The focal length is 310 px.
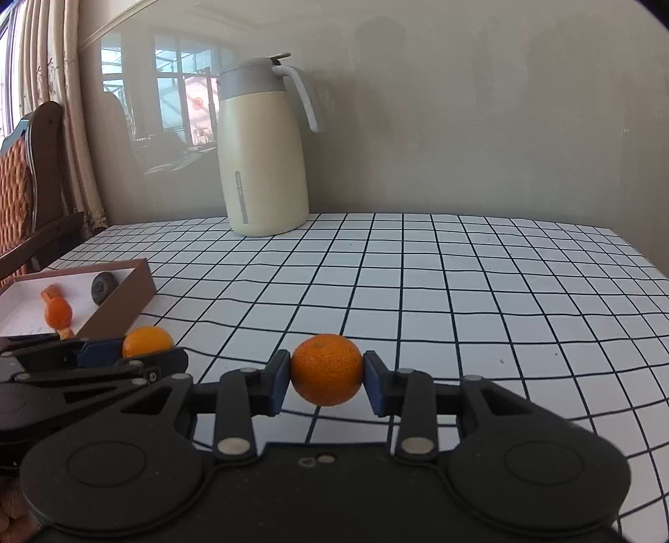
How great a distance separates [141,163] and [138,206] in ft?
0.371

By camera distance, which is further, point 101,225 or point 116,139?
point 101,225

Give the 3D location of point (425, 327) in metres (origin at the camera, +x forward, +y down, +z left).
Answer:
(0.250, 0.037, -0.082)

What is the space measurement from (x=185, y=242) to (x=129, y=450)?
1.603ft

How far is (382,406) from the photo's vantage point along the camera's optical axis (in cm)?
9.6

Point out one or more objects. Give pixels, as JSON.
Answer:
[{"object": "wooden chair", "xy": [29, 188]}]

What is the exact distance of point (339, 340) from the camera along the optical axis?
13.8 centimetres

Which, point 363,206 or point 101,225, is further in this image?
point 101,225

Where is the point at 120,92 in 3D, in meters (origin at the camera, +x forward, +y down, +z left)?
(0.519, -0.460, 0.496)

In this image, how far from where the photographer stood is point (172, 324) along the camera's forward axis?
282mm

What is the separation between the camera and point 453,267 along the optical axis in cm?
33.2

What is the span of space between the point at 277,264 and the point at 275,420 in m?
0.226

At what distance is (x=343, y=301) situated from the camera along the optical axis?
0.295 meters

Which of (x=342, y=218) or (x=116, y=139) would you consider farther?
(x=116, y=139)

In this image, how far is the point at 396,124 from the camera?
45.8cm

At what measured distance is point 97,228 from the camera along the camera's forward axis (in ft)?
2.223

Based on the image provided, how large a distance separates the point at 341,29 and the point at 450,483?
1.894 ft

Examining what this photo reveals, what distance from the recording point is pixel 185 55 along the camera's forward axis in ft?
1.505
